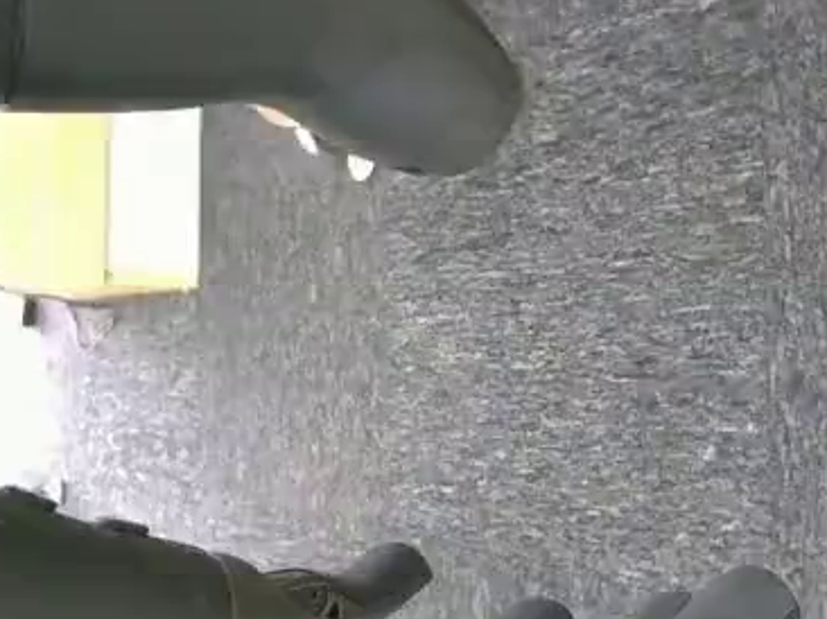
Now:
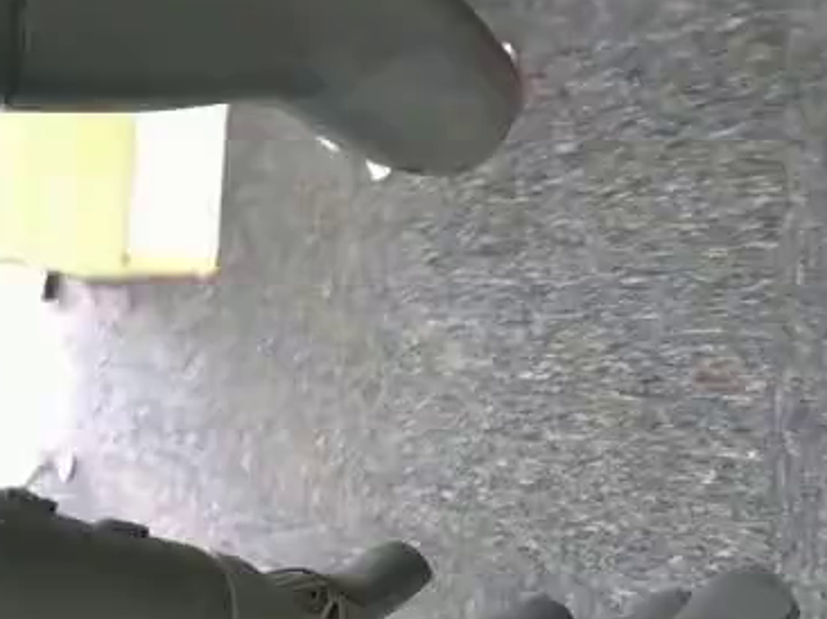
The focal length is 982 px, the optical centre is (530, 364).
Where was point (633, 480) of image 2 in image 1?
[633, 461]
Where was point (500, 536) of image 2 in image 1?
[502, 527]
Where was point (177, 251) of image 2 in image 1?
[159, 266]
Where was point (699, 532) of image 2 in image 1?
[701, 507]
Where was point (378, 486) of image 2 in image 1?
[376, 487]
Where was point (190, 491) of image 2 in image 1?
[185, 507]
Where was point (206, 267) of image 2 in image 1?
[189, 280]
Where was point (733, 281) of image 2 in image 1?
[721, 257]
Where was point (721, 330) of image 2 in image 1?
[712, 307]
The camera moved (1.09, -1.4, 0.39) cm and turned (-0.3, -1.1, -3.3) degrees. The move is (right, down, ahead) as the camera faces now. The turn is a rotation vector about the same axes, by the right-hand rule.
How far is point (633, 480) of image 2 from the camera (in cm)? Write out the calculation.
Same point in image 1: (633, 461)
Lens distortion: small
Corrected for the turn = (633, 461) rotated by (0.3, 1.1, 3.3) degrees = (646, 462)
Parallax in y = 462 - 480 = -18 px
Pixels from centre = 462 - 364 = 98 px
Depth = (focal length × move down - pixels from centre × move ahead) / parallax = (982 × (-1.4) - 98 × 0.39) / (-18) = (-1374.8 - 38.22) / (-18) = -1413.02 / (-18) = 78.5 cm
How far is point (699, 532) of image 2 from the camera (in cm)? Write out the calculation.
Same point in image 1: (701, 507)
Lens distortion: small
Corrected for the turn = (701, 507) rotated by (0.3, 1.1, 3.3) degrees = (712, 512)
Parallax in y = 512 - 532 = -20 px
Pixels from centre = 512 - 364 = 148 px
Depth = (focal length × move down - pixels from centre × move ahead) / parallax = (982 × (-1.4) - 148 × 0.39) / (-20) = (-1374.8 - 57.72) / (-20) = -1432.52 / (-20) = 71.6 cm
